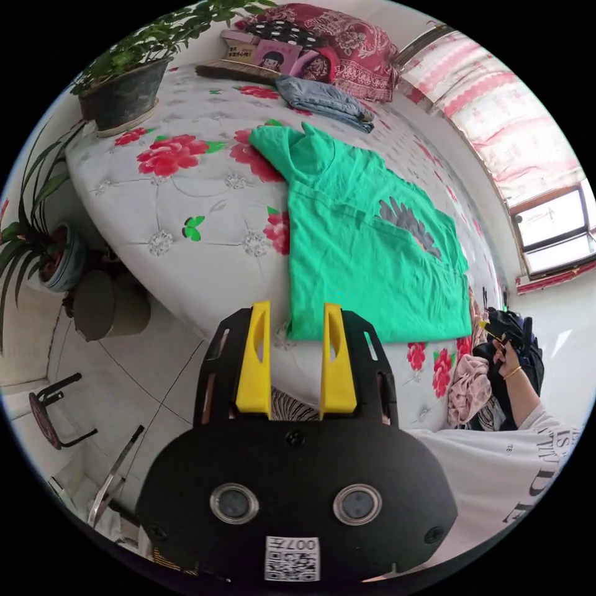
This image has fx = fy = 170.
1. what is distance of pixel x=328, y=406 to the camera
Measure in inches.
2.4 inches
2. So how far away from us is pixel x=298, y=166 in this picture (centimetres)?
26.5 centimetres
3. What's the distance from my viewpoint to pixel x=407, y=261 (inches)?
13.6 inches
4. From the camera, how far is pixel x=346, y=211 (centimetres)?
29.8 centimetres
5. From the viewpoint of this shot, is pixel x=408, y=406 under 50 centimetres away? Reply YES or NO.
YES
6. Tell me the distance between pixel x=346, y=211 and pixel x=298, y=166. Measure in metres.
0.124 metres
